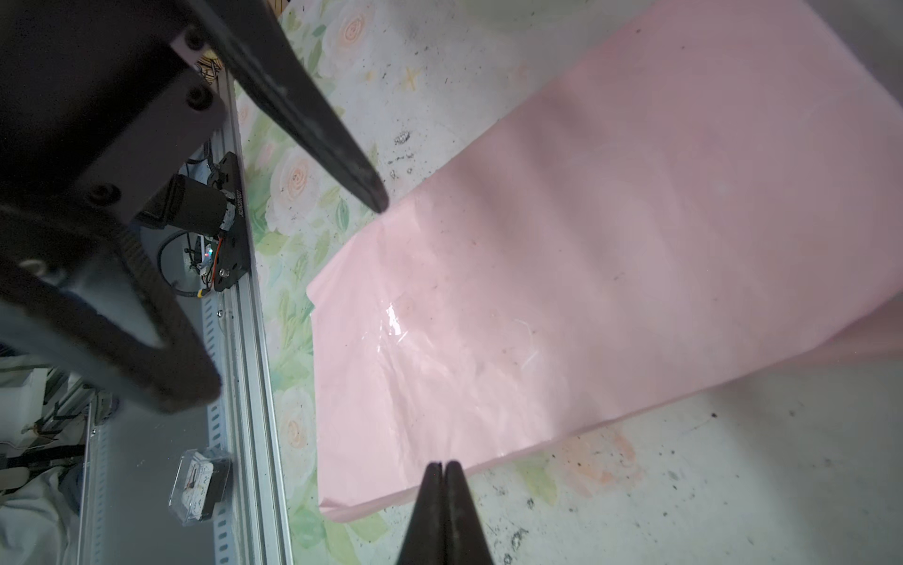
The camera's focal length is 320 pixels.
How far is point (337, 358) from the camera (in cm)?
19.4
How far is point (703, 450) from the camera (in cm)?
15.8
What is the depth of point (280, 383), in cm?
33.6
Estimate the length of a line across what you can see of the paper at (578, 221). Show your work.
Physical size ~ 13.3 cm
Opposite edges: (532, 96), (647, 407)
Size in pixels = sqrt((647 - 532)**2 + (407 - 96)**2) = 332 px
